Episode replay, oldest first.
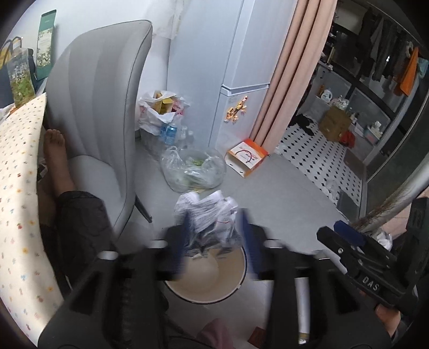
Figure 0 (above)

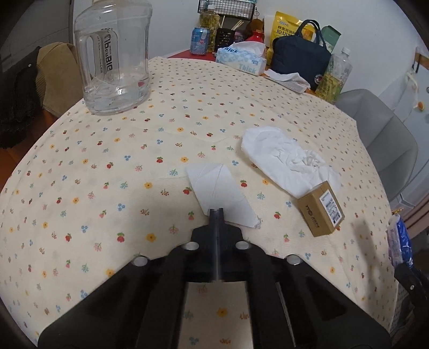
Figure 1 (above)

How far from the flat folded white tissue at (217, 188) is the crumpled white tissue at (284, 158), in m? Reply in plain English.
distance from the crumpled white tissue at (284, 158) to the flat folded white tissue at (217, 188) is roughly 0.088 metres

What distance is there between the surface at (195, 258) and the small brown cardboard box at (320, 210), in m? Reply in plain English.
A straight line from the surface at (195, 258) to the small brown cardboard box at (320, 210) would be 0.116 metres long.

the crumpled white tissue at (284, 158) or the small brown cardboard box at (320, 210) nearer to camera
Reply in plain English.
Looking at the crumpled white tissue at (284, 158) and the small brown cardboard box at (320, 210), the camera sits closer to the small brown cardboard box.

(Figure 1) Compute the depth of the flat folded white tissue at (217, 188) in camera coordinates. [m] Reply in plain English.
The flat folded white tissue at (217, 188) appears at a camera distance of 0.156 metres.

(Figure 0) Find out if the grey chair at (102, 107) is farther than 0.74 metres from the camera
No.

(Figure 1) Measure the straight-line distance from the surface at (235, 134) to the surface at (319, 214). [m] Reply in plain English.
The surface at (235, 134) and the surface at (319, 214) sit about 0.141 metres from each other.

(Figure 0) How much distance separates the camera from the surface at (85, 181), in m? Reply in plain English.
The surface at (85, 181) appears at a camera distance of 0.429 metres.

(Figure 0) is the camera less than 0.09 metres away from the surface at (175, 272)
Yes.

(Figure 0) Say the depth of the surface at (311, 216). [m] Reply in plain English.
From the lens, the surface at (311, 216) is about 1.057 metres away.

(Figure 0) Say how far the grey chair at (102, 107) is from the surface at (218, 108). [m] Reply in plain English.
The real-world distance between the grey chair at (102, 107) and the surface at (218, 108) is approximately 0.593 metres.

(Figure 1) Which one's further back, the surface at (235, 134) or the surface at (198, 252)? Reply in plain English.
As for the surface at (235, 134) and the surface at (198, 252), the farther away is the surface at (235, 134).

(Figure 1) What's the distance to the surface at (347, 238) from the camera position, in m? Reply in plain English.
The distance from the camera to the surface at (347, 238) is 0.139 metres.

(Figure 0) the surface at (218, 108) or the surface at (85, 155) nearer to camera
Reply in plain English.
Between the surface at (85, 155) and the surface at (218, 108), the nearer to the camera turns out to be the surface at (85, 155).

